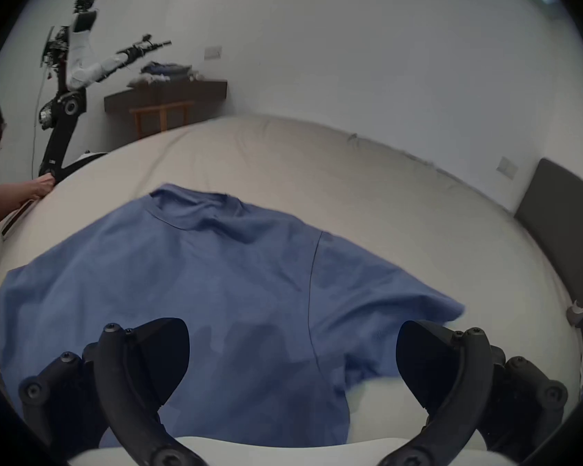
<question>Find the depth of the spot at (256, 117).</question>
<answer>99.2 centimetres</answer>
<question>Based on this photo, what's the distance between the spot at (284, 173) and the spot at (256, 117)?</question>
<answer>80.5 centimetres</answer>
<question>distance from the spot at (280, 147) to the spot at (209, 95)?</question>
<answer>93.6 centimetres</answer>
<question>Estimate the distance between the camera and the spot at (275, 267).</question>
<answer>20.6 centimetres</answer>
<question>Need the closer of the spot at (280, 147) and the spot at (140, 286) to the camera.</question>
<answer>The spot at (140, 286)</answer>
<question>How far from the camera would you say the spot at (209, 95) is?</question>
<answer>102.7 centimetres</answer>
<question>Guess how far the spot at (284, 173) is from the lens.</question>
<answer>42.0 centimetres</answer>
